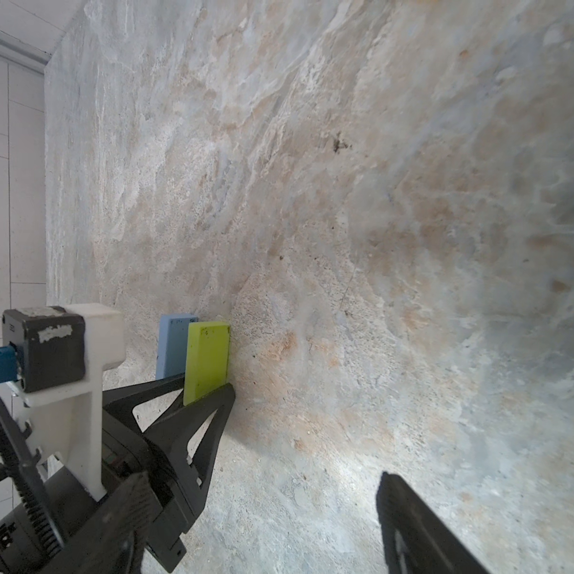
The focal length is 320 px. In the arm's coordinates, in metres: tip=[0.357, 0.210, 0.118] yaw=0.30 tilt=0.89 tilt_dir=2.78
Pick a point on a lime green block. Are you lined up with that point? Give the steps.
Lime green block: at (210, 333)
Spot straight below the gripper: (394, 416)
Error right in the image ≈ -0.124 m
Error up in the image ≈ 0.037 m
Image right, in the arm's axes = (cos(yaw), sin(yaw)) = (cos(0.30), sin(0.30)) = (0.955, 0.296)
Image up, in the arm's axes = (-sin(yaw), cos(yaw)) = (-0.296, 0.955)
Move = error right × image right + error up × image up = -0.124 × (0.955, 0.296) + 0.037 × (-0.296, 0.955) = (-0.129, -0.001) m
New position = tip + move = (0.357, 0.210) + (-0.129, -0.001) = (0.228, 0.209) m
Length of the move = √((-0.129)² + (-0.001)²) = 0.129 m
Lined up (within 0.02 m)? 0.129 ≥ 0.02, so no
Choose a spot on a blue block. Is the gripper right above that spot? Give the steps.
Blue block: at (175, 324)
Spot straight below the gripper: (394, 416)
Error right in the image ≈ -0.166 m
Error up in the image ≈ 0.044 m
Image right, in the arm's axes = (cos(yaw), sin(yaw)) = (cos(0.30), sin(0.30)) = (0.955, 0.296)
Image up, in the arm's axes = (-sin(yaw), cos(yaw)) = (-0.296, 0.955)
Move = error right × image right + error up × image up = -0.166 × (0.955, 0.296) + 0.044 × (-0.296, 0.955) = (-0.172, -0.007) m
New position = tip + move = (0.357, 0.210) + (-0.172, -0.007) = (0.185, 0.203) m
Length of the move = √((-0.172)² + (-0.007)²) = 0.172 m
Lined up (within 0.02 m)? 0.172 ≥ 0.02, so no
